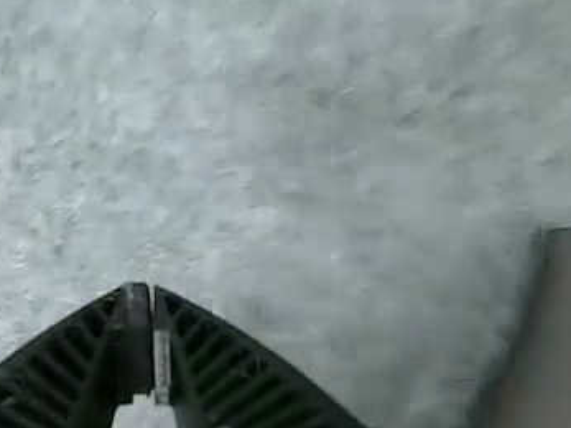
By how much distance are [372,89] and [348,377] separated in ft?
0.231

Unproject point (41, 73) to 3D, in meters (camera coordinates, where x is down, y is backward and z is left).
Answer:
(-0.031, -0.160, 0.054)

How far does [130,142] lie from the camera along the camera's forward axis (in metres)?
0.167

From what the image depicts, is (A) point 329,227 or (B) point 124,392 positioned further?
(A) point 329,227

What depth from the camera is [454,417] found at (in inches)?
7.83

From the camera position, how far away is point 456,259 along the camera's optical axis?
187mm

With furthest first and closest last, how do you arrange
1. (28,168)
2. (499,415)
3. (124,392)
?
(499,415), (28,168), (124,392)

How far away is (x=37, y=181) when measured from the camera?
165 millimetres

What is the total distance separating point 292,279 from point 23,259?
0.063 metres

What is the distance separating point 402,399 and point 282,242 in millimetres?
52

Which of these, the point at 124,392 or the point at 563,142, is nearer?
the point at 124,392

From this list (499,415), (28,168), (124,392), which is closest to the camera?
(124,392)

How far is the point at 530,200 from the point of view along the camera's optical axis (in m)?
0.188

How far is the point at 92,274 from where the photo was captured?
0.171 m

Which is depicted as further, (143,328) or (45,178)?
(45,178)

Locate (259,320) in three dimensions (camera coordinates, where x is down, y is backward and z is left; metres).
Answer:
(0.025, -0.181, 0.006)

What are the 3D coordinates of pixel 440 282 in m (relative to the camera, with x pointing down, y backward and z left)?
(0.016, -0.188, -0.037)

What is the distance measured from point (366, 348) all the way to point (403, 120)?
0.183 feet

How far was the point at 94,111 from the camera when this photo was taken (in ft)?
0.537

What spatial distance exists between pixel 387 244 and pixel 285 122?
0.126 ft

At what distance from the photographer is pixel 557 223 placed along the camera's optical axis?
0.625ft

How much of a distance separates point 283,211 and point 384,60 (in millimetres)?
41

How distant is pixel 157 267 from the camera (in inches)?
6.82
